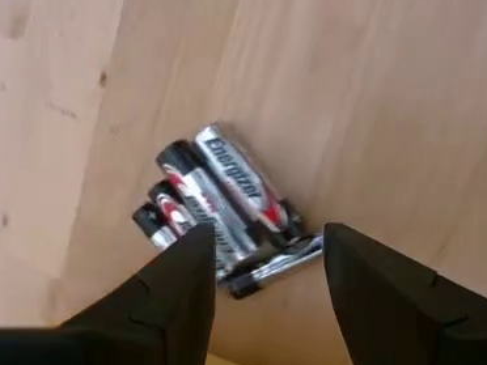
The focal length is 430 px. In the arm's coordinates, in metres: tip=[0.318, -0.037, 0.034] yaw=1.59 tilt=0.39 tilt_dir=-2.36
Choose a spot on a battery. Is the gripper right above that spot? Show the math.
Battery: pixel (252, 192)
Where the gripper would land: (291, 220)
Gap right in the picture ≈ -0.014 m
Gap up in the picture ≈ 0.008 m
Picture right, in the arm's axes = (cos(yaw), sin(yaw)) = (cos(1.59), sin(1.59)) = (-0.019, 1.000)
Picture up, in the arm's axes = (-sin(yaw), cos(yaw)) = (-1.000, -0.019)
Move = gap right × picture right + gap up × picture up = -0.014 × (-0.019, 1.000) + 0.008 × (-1.000, -0.019) = (-0.008, -0.014) m
New position = tip + move = (0.318, -0.037) + (-0.008, -0.014) = (0.310, -0.051) m
Length of the move = √((-0.008)² + (-0.014)²) = 0.016 m
Lined up (within 0.02 m)? 0.016 < 0.02, so yes
